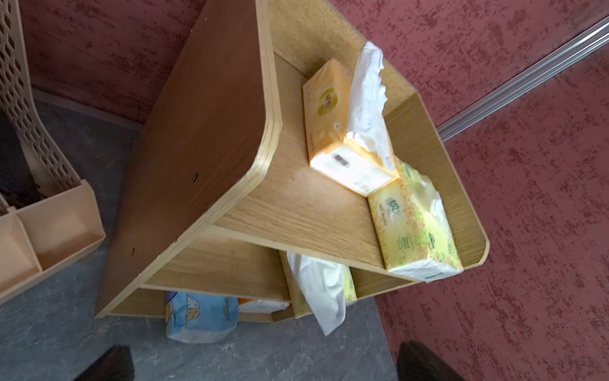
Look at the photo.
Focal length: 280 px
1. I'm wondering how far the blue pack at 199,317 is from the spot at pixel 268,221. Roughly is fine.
27 centimetres
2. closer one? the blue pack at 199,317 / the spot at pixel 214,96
The spot at pixel 214,96
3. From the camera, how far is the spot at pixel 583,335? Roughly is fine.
63 centimetres
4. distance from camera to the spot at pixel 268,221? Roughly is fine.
22 centimetres
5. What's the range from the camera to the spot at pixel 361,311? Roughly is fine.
79 centimetres
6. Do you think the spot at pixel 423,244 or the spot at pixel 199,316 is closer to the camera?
The spot at pixel 423,244
